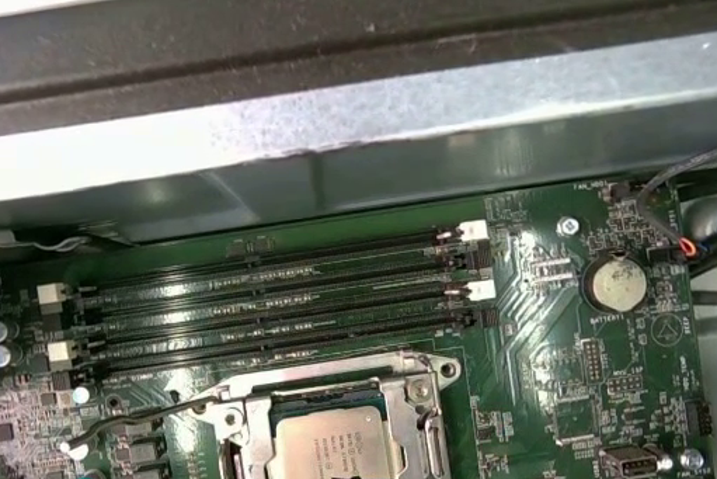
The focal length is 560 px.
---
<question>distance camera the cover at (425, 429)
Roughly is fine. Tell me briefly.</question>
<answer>That's 0.20 meters.</answer>
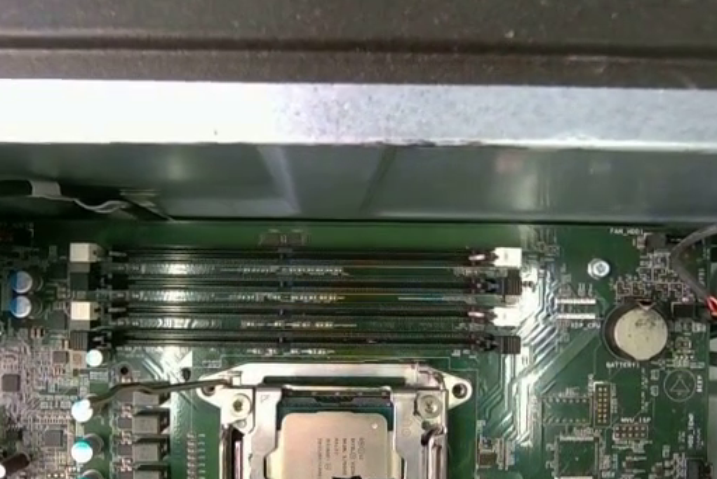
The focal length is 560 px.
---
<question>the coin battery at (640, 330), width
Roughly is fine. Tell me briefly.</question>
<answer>roughly 0.02 meters</answer>
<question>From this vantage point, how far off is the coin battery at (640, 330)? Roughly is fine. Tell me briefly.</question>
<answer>I'd estimate 0.20 meters.</answer>
